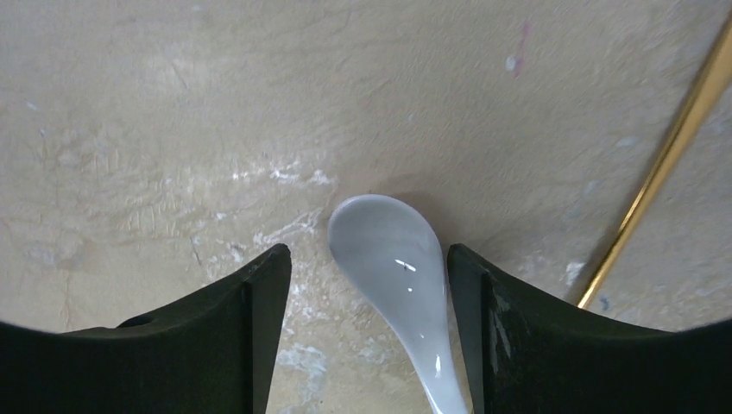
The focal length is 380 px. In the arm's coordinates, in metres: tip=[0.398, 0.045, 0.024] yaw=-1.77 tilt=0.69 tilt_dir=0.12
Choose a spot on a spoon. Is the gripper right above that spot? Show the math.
Spoon: pixel (382, 239)
Where the gripper would land: (374, 244)
Error right in the picture ≈ 0.004 m
Error up in the picture ≈ 0.003 m
Picture right, in the arm's axes = (cos(yaw), sin(yaw)) = (cos(-1.77), sin(-1.77)) = (-0.198, -0.980)
Picture up, in the arm's axes = (-sin(yaw), cos(yaw)) = (0.980, -0.198)
Move = error right × picture right + error up × picture up = 0.004 × (-0.198, -0.980) + 0.003 × (0.980, -0.198) = (0.002, -0.005) m
Goal = tip + move = (0.398, 0.045) + (0.002, -0.005) = (0.400, 0.040) m
Length of the move = √(0.002² + (-0.005)²) = 0.005 m
Lined up (within 0.02 m)? 0.005 < 0.02, so yes
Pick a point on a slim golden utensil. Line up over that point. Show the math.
Slim golden utensil: pixel (715, 73)
Where the gripper would land: (374, 244)
Error right in the picture ≈ 0.112 m
Error up in the picture ≈ 0.066 m
Picture right, in the arm's axes = (cos(yaw), sin(yaw)) = (cos(-1.77), sin(-1.77)) = (-0.198, -0.980)
Picture up, in the arm's axes = (-sin(yaw), cos(yaw)) = (0.980, -0.198)
Move = error right × picture right + error up × picture up = 0.112 × (-0.198, -0.980) + 0.066 × (0.980, -0.198) = (0.043, -0.123) m
Goal = tip + move = (0.398, 0.045) + (0.043, -0.123) = (0.441, -0.078) m
Length of the move = √(0.043² + (-0.123)²) = 0.130 m
Lined up already (within 0.02 m)? 0.130 ≥ 0.02, so no
